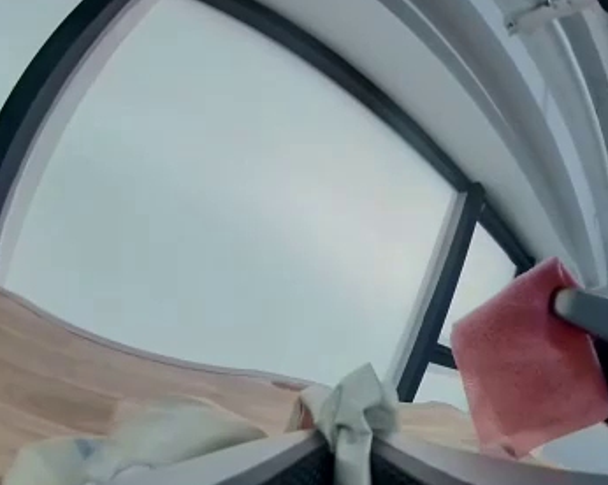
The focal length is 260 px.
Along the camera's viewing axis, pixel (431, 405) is 714 mm out.
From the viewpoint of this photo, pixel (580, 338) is 122 mm away.
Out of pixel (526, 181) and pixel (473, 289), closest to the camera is pixel (526, 181).
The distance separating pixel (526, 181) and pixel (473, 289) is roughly 625 mm.
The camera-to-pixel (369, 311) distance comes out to 1051 mm.
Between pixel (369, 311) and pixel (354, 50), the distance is 995 mm.
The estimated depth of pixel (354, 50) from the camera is 854 mm.
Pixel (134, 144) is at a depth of 746 mm.
